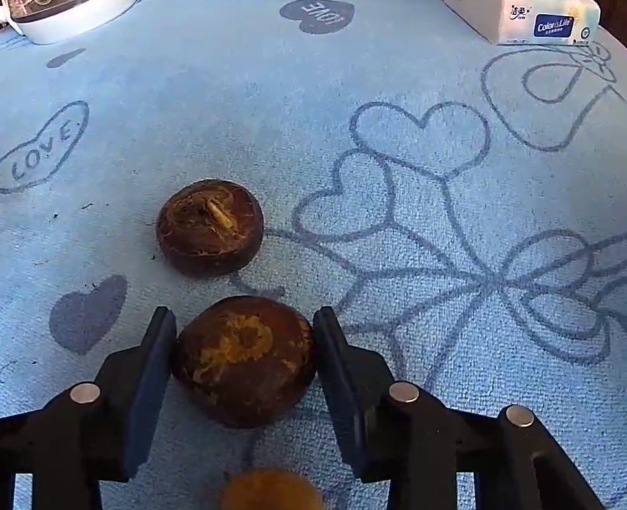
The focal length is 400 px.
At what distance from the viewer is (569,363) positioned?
0.127 m

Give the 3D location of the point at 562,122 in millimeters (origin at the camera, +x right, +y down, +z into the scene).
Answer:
(159, -75, 202)

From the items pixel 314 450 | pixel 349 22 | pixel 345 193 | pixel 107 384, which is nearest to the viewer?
pixel 107 384

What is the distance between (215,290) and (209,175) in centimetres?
6.1

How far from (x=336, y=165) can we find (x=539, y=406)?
135mm

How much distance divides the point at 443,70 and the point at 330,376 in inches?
8.34

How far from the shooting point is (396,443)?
7.4cm

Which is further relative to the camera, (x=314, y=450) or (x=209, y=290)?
(x=209, y=290)

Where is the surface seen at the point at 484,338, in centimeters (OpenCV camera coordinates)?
(6.4, 3.1, 13.5)

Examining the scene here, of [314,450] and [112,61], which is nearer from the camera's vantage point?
[314,450]

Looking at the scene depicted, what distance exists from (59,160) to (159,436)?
16.6 centimetres

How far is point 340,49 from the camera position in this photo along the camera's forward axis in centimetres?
24.3

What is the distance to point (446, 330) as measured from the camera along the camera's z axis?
0.137m

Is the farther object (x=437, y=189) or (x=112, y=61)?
(x=112, y=61)

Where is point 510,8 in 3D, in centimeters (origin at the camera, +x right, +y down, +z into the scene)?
(16.0, -17.7, 23.3)

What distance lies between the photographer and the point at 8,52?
0.282 metres

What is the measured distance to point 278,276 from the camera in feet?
0.492

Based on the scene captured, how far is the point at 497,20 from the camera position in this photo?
0.801 ft

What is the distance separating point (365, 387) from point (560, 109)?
22.8cm

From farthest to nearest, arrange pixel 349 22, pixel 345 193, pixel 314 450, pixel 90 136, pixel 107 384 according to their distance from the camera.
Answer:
pixel 349 22, pixel 90 136, pixel 345 193, pixel 314 450, pixel 107 384

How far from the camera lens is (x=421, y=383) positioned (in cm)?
12.6

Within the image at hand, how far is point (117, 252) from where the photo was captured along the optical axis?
6.11 inches

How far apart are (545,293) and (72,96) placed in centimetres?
29.8
